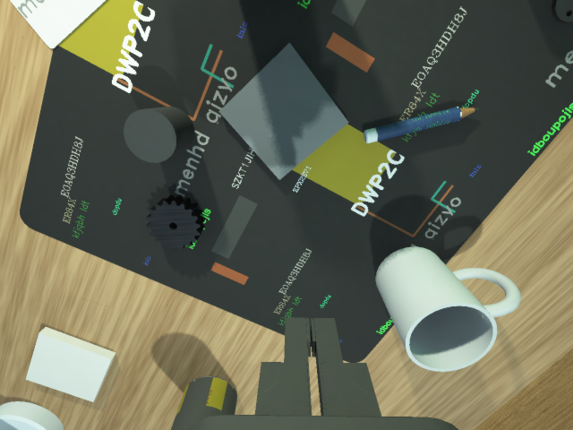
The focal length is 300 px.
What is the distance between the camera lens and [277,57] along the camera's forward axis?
0.23 metres

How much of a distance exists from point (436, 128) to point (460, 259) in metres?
0.14

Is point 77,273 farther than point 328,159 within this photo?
Yes

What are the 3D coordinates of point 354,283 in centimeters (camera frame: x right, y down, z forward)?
(7.2, 7.2, 31.1)

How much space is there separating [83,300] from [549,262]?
0.49 metres

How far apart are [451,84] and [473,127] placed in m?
0.04

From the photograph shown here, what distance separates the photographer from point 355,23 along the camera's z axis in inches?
8.80

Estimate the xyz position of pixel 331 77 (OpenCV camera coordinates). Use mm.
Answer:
(36, -110, 237)

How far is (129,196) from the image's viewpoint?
27.7cm

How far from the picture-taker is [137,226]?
0.945 feet

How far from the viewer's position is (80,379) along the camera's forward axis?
35.4cm

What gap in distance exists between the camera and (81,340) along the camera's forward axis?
342 mm

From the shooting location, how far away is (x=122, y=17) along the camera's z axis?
22.3 centimetres

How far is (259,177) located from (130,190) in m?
0.12

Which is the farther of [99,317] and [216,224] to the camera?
[99,317]

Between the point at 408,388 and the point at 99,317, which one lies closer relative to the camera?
the point at 99,317

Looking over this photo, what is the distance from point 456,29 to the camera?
0.736 feet

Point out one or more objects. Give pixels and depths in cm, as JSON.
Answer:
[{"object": "tile", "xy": [284, 113], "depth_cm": 24.0}, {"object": "mug", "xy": [431, 289], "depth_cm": 23.3}, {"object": "marker", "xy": [416, 124], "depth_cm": 24.0}, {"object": "gear", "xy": [179, 215], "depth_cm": 26.5}, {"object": "cylinder", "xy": [158, 133], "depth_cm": 21.1}]
